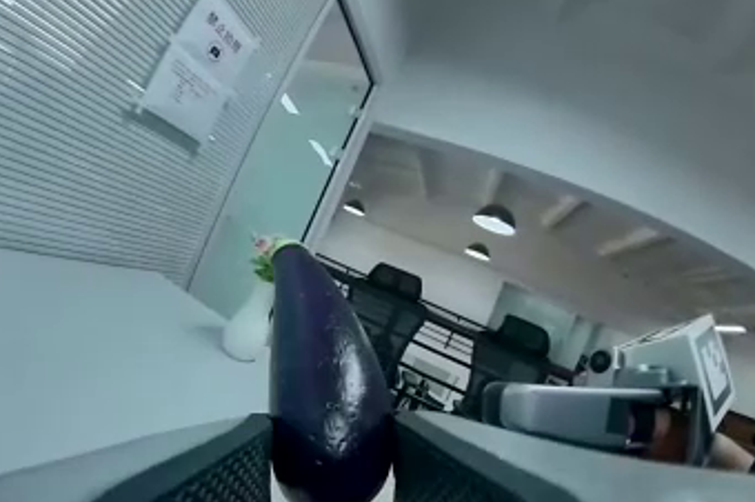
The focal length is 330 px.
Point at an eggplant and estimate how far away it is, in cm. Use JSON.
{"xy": [329, 394], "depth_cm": 10.1}
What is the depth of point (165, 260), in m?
1.264
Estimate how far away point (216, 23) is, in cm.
102.7
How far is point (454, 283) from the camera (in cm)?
486.5
